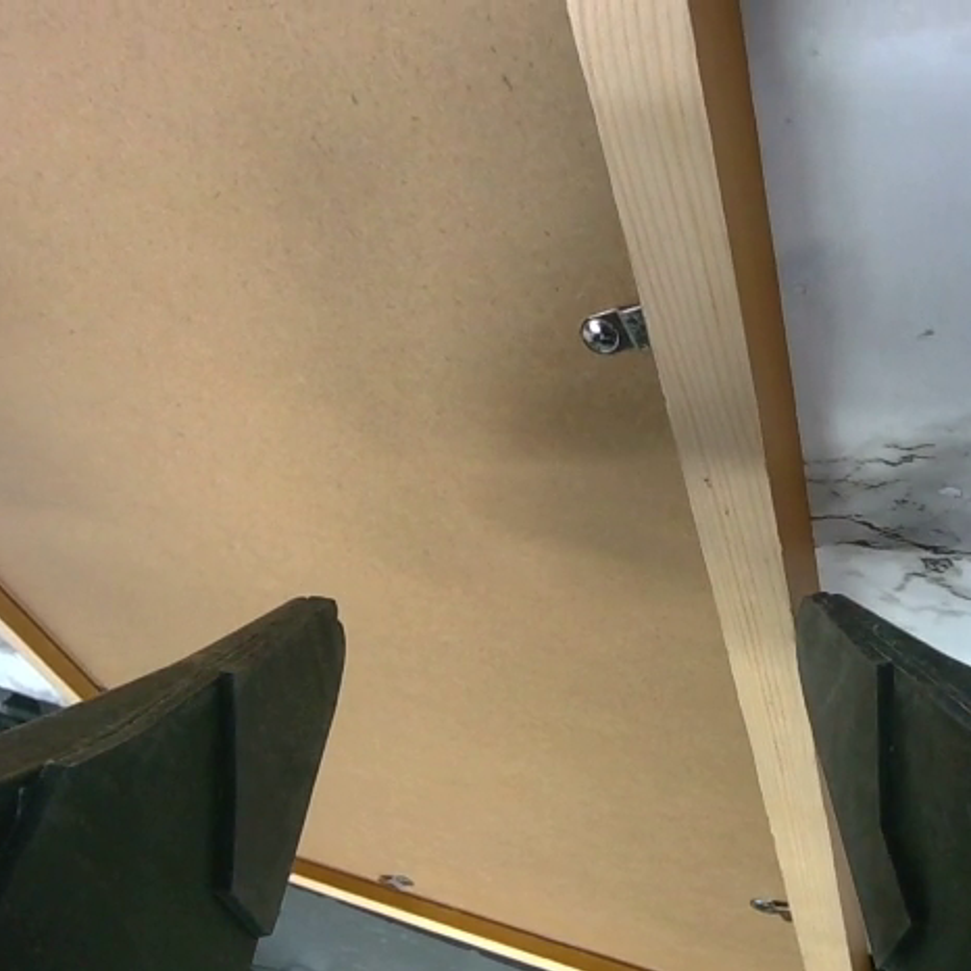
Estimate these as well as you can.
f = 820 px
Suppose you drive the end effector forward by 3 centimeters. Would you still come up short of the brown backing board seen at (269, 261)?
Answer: yes
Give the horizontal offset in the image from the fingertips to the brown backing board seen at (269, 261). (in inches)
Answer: left: 2.3
